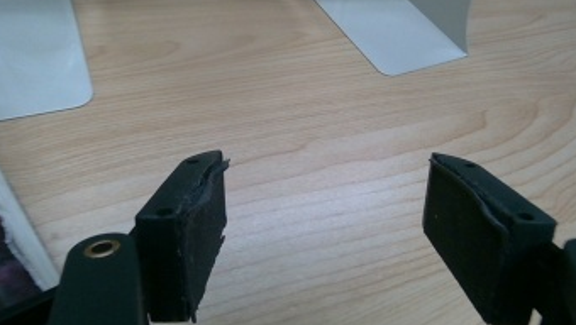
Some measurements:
| the spot at pixel (285, 134) camera depth (inches) | 7.9 |
| the spot at pixel (202, 11) vs the spot at pixel (295, 224) depth delta (inches) | 3.1 |
| farther item, the spot at pixel (441, 143) vs the spot at pixel (273, 203) | spot at pixel (441, 143) |
| the spot at pixel (202, 11)–the spot at pixel (34, 200) distance (inches) | 6.3 |
| camera range to the spot at pixel (34, 200) (inches) | 6.1 |
| the spot at pixel (288, 66) camera depth (inches) | 9.2 |
